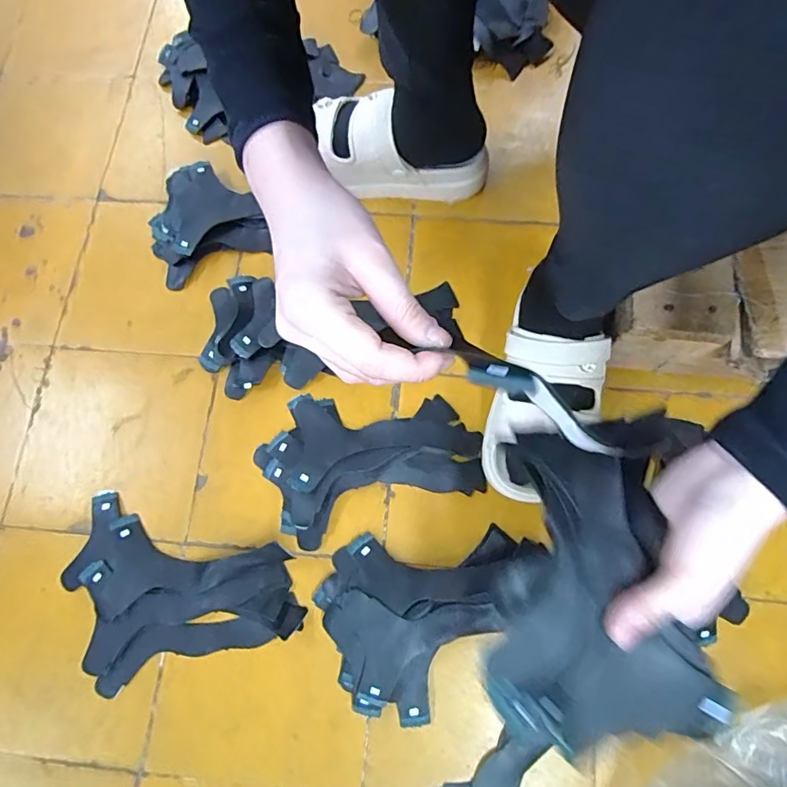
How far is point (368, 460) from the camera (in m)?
0.521
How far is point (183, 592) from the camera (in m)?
0.483
